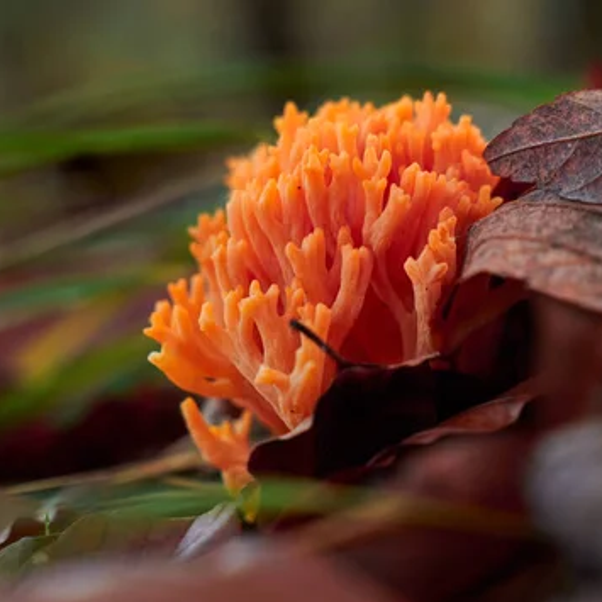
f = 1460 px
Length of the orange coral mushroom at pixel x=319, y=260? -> Roughly 2.9 inches.
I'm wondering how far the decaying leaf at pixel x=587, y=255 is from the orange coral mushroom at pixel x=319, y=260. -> Roughly 2.0 inches.
